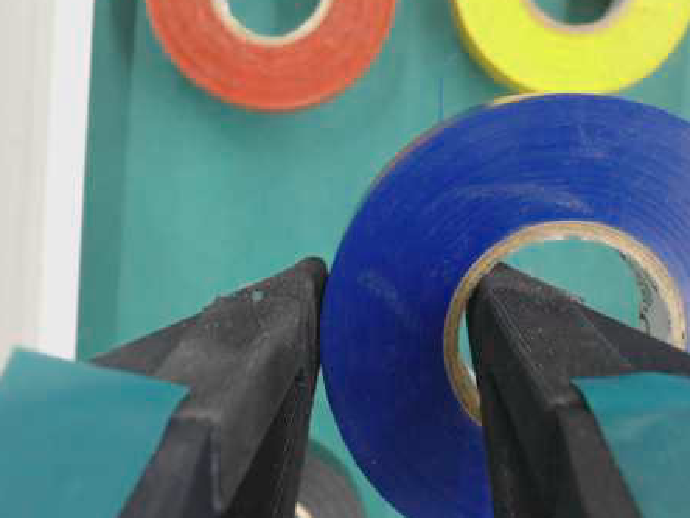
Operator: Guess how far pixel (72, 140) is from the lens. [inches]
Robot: 11.6 inches
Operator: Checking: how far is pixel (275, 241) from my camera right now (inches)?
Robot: 12.8 inches
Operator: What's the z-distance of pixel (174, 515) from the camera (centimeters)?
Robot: 7.0 centimeters
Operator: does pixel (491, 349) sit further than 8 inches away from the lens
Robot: no
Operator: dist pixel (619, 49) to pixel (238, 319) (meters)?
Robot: 0.222 meters
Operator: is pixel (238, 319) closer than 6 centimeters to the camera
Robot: no
